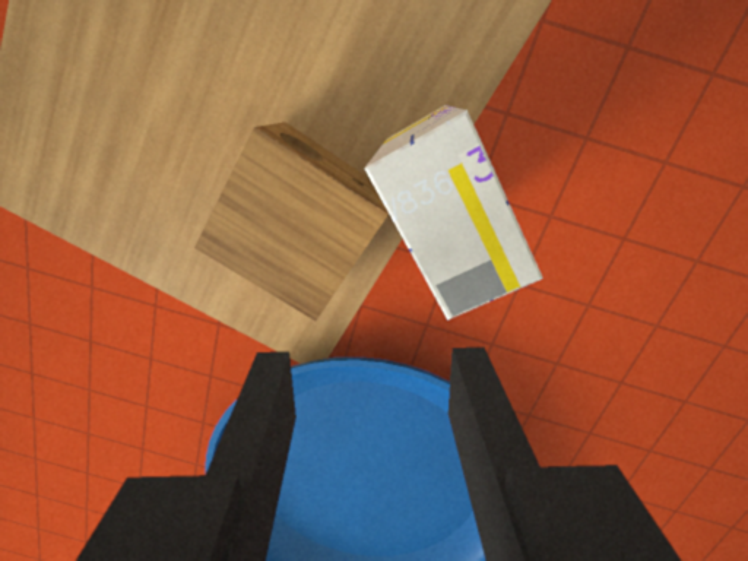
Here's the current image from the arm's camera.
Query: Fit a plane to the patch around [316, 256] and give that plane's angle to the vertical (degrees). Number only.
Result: 90
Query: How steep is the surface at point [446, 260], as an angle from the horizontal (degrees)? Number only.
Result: 0
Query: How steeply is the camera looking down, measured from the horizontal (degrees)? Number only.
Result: 67
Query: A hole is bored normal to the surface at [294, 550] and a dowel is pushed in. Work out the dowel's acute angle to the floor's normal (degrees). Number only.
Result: 26
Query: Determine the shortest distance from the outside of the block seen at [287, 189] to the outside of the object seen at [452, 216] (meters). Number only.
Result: 0.010
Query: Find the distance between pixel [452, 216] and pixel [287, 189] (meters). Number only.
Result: 0.085
